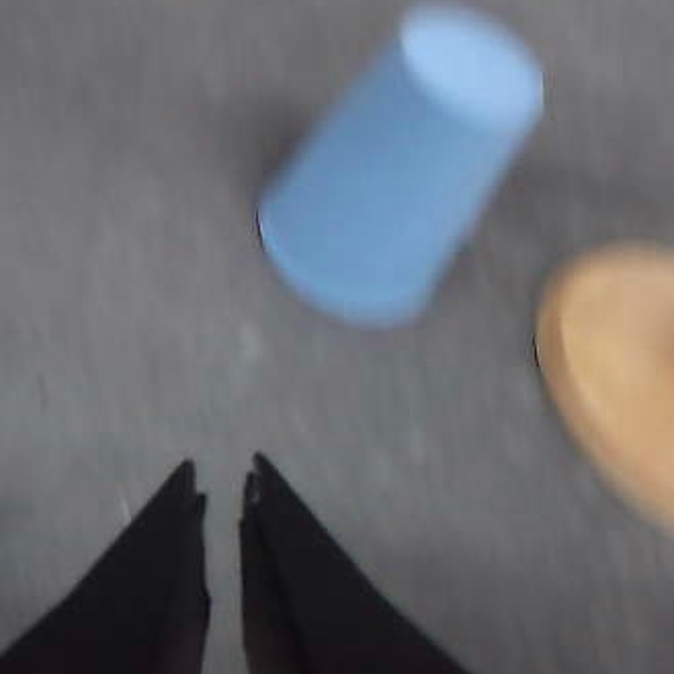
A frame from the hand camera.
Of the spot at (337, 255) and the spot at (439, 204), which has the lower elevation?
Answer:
The spot at (337, 255) is lower.
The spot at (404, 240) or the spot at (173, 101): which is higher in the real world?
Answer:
The spot at (404, 240) is higher.
